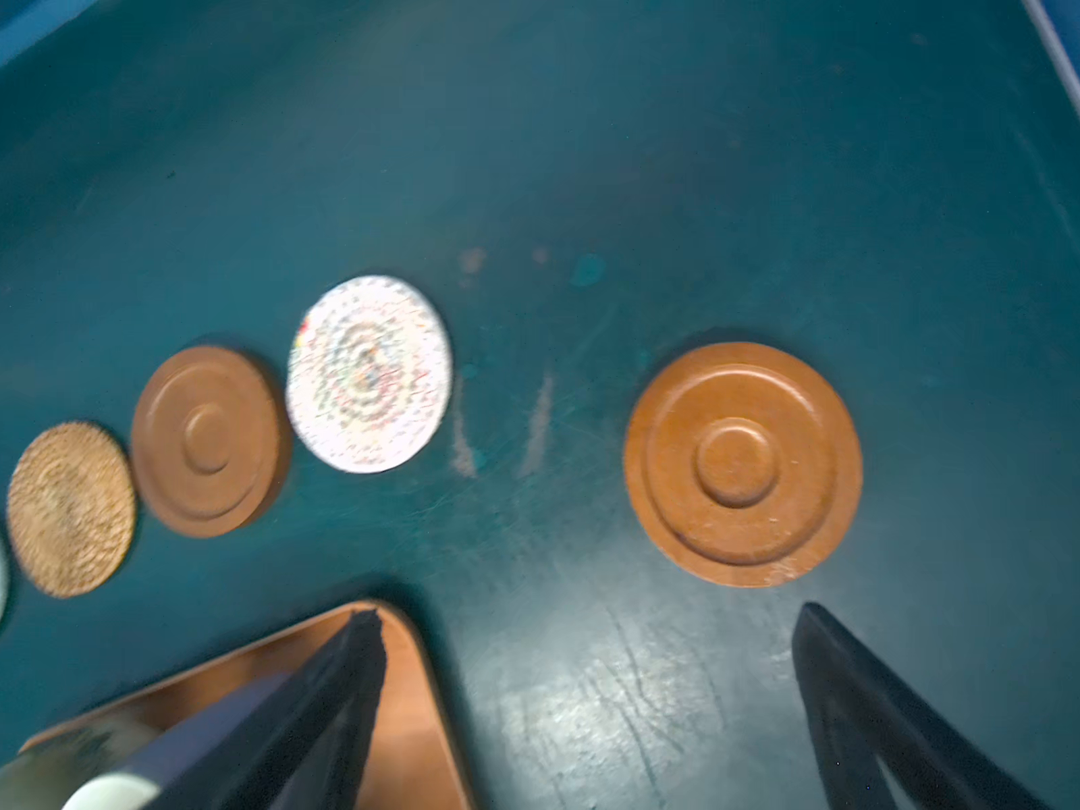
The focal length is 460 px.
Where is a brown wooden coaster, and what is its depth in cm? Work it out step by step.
Pixel: (744, 460)
Opposite edges: (625, 465), (861, 465)
Span in pixels = 861 - 625 = 236 px
Physical span ≈ 11.0 cm
Depth = focal length * physical span / span in pixels = 460 * 11.0 / 236 = 21.4 cm
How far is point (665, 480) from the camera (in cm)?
23.0
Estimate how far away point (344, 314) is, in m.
0.269
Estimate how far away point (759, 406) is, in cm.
22.3
